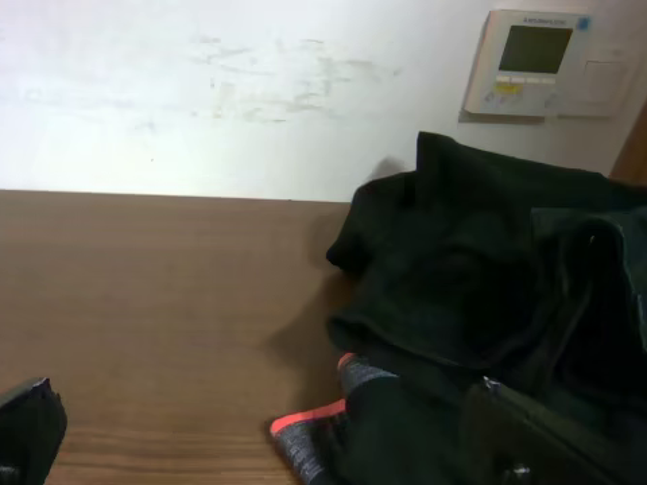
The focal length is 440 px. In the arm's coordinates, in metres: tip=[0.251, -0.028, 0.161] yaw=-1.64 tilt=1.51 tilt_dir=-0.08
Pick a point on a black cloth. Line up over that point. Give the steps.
Black cloth: pixel (582, 318)
Spot straight below the gripper: below the picture
Error right in the picture ≈ 0.172 m
Error up in the picture ≈ 0.112 m
Picture right, in the arm's axes = (cos(yaw), sin(yaw)) = (cos(-1.64), sin(-1.64)) = (-0.069, -0.998)
Picture up, in the arm's axes = (-sin(yaw), cos(yaw)) = (0.998, -0.069)
Move = error right · picture right + error up · picture up = 0.172 · (-0.069, -0.998) + 0.112 · (0.998, -0.069) = (0.100, -0.179) m
Goal = tip + move = (0.251, -0.028) + (0.100, -0.179) = (0.351, -0.207) m
Length of the move = √(0.100² + (-0.179)²) = 0.205 m
Lined up to begin with (within 0.02 m)? 0.205 ≥ 0.02, so no
